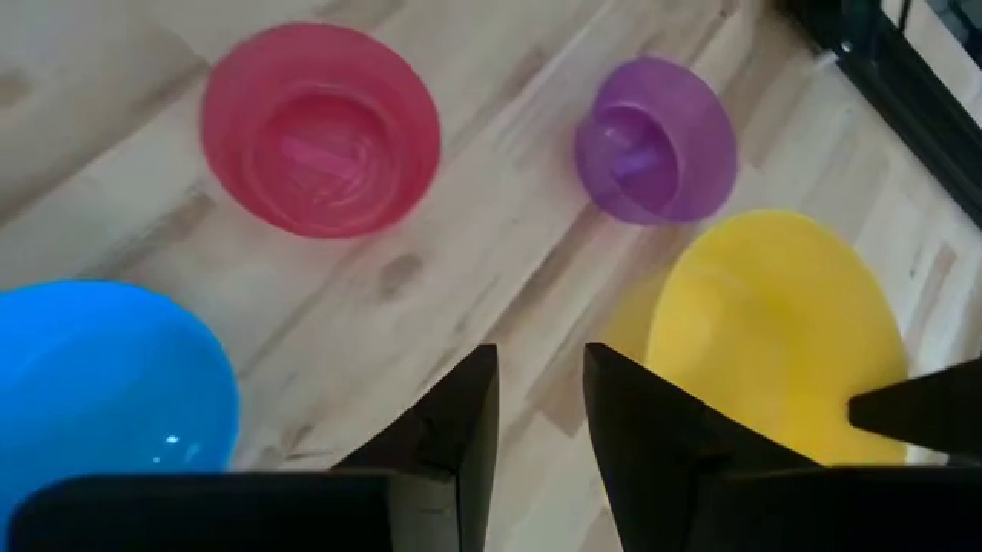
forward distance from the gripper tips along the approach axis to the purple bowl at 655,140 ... 30.4 centimeters
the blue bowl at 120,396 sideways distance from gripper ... 19.7 centimeters left
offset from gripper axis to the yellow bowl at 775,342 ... 10.3 centimeters right and 4.1 centimeters down
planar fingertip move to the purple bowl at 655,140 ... 10.8 centimeters right and 2.2 centimeters up
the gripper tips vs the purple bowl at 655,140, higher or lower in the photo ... lower
